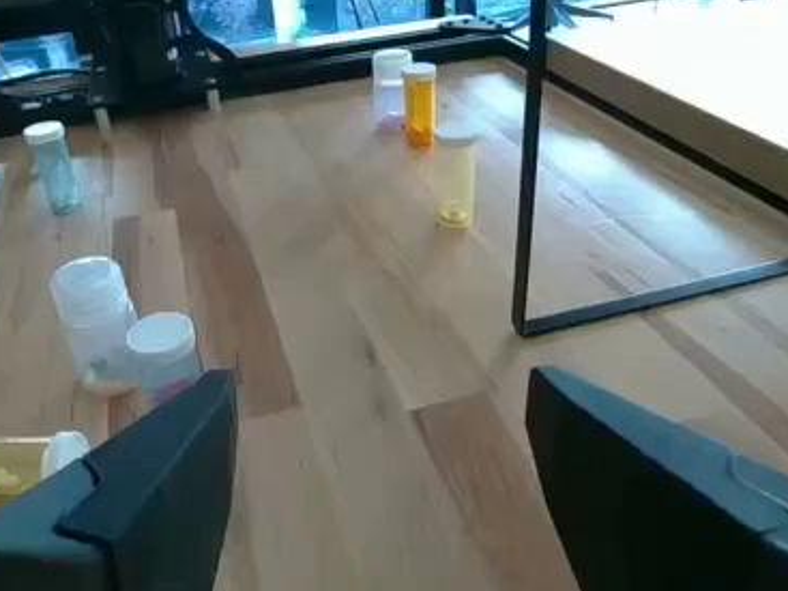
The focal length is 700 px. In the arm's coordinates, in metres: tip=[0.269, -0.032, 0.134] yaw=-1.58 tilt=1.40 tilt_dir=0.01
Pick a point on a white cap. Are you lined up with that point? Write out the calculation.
White cap: pixel (164, 332)
Going straight down, the gripper lands: below the image
Offset right in the image ≈ -0.082 m
Offset up in the image ≈ 0.139 m
Image right, in the arm's axes = (cos(yaw), sin(yaw)) = (cos(-1.58), sin(-1.58)) = (-0.009, -1.000)
Image up, in the arm's axes = (-sin(yaw), cos(yaw)) = (1.000, -0.009)
Move = offset right × image right + offset up × image up = -0.082 × (-0.009, -1.000) + 0.139 × (1.000, -0.009) = (0.140, 0.081) m
New position = tip + move = (0.269, -0.032) + (0.140, 0.081) = (0.409, 0.049) m
Length of the move = √(0.140² + 0.081²) = 0.162 m
Lined up (within 0.02 m)? 0.162 ≥ 0.02, so no
